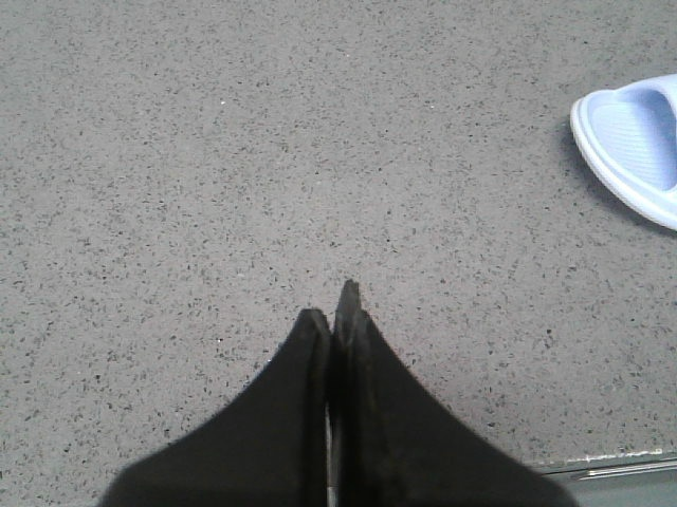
Judging from the image, how far is the spot at pixel (440,90) from the spot at pixel (360,23) in cm? Answer: Approximately 9.3 centimeters
Find the depth of the spot at pixel (634,147). [cm] Answer: Approximately 30.5 centimeters
Give me the range from the camera to the spot at pixel (139,66). [cm] Answer: Approximately 39.8 centimeters
